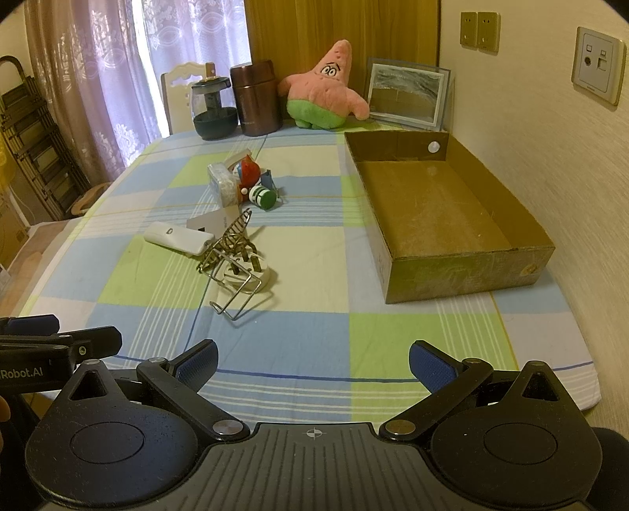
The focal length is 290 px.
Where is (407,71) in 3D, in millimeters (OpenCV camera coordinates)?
(230, -495, 577)

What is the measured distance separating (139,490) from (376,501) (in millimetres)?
40

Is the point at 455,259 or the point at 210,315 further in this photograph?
the point at 210,315

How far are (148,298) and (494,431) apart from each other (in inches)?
15.06

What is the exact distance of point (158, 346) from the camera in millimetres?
287

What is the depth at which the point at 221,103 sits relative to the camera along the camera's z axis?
65.9 cm

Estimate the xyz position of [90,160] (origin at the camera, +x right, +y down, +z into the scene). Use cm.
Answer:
(-163.4, -81.8, 157.6)

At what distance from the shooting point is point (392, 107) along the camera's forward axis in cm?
64.5

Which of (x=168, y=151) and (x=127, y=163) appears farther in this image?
(x=127, y=163)

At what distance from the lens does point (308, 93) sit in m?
0.590

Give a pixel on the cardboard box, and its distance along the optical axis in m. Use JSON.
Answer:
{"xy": [464, 271], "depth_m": 0.275}

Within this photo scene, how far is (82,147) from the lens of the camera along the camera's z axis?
1492 millimetres

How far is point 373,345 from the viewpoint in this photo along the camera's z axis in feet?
0.902

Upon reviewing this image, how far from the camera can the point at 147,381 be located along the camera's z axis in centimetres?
7.2

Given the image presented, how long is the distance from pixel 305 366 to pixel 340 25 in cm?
76.8

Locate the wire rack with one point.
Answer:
(238,289)

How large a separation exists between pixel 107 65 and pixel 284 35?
1.446m

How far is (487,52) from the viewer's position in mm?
369

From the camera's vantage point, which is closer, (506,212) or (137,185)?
(506,212)
